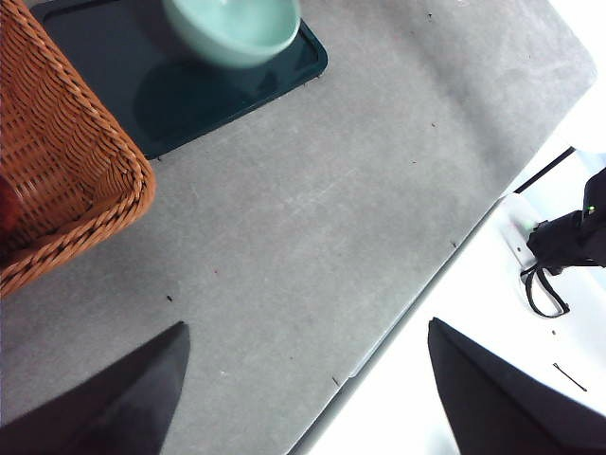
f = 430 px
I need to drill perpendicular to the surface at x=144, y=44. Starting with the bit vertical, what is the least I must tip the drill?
1 deg

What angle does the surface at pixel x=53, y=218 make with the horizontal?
2 deg

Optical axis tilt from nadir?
32 deg

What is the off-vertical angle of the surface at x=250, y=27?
50 deg

